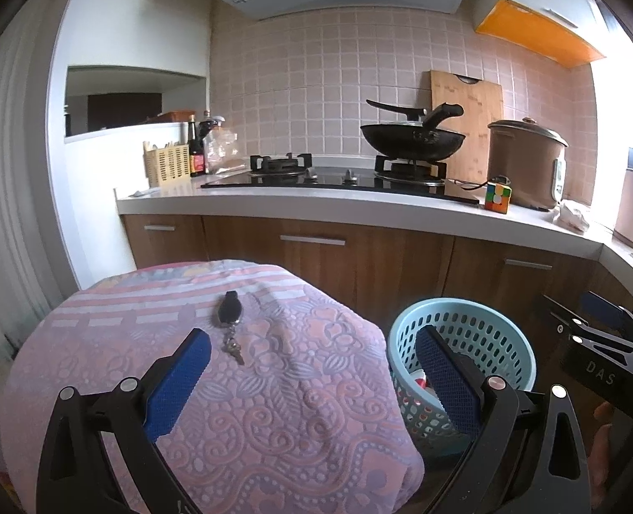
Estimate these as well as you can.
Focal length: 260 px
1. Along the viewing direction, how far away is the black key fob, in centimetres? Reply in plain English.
The estimated depth of the black key fob from the camera is 34 cm.
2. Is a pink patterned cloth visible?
Yes
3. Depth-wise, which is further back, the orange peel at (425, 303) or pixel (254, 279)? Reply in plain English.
This image doesn't seem to have an orange peel in it.
